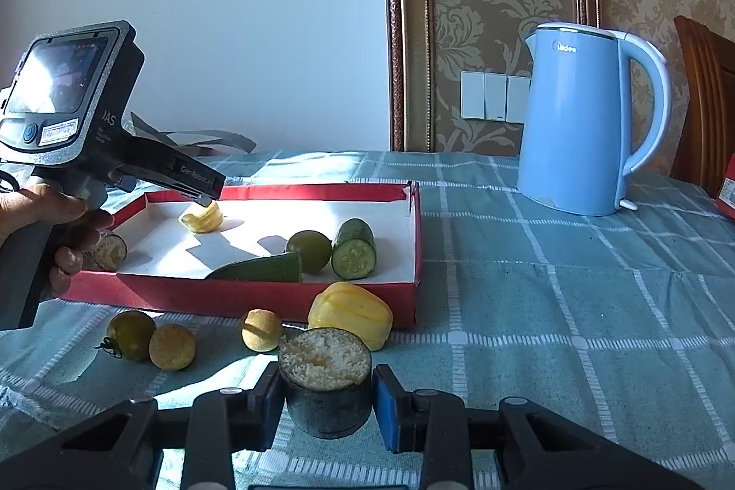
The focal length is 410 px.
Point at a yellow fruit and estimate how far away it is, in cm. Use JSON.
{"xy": [351, 315], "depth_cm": 23.3}
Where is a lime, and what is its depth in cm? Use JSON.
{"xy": [308, 249], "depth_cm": 31.6}
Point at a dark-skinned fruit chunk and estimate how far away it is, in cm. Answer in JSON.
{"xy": [327, 386], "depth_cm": 12.2}
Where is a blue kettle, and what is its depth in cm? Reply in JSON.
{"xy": [578, 129], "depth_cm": 39.5}
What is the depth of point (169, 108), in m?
0.861
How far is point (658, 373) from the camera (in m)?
0.200
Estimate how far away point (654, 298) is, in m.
0.267
